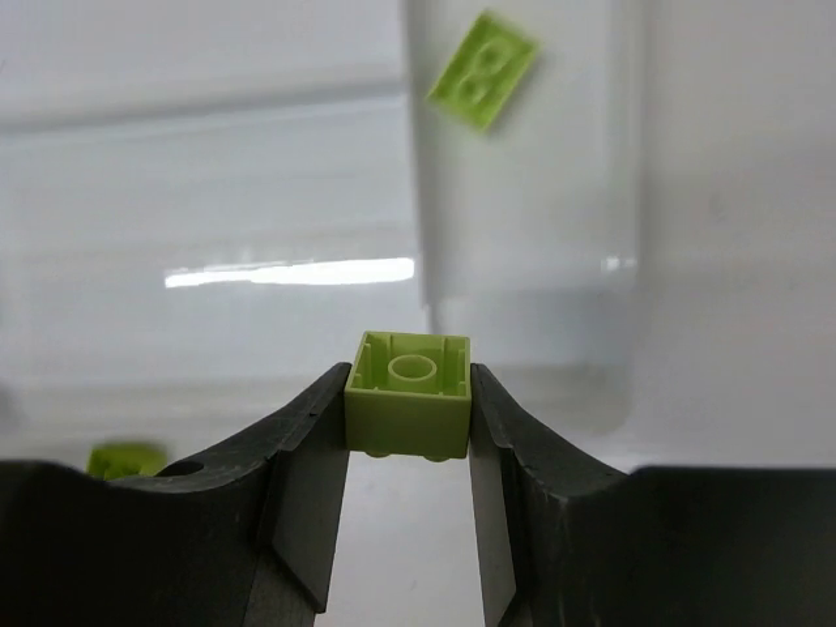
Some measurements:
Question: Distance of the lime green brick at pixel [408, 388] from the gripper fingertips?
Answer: 0.02 m.

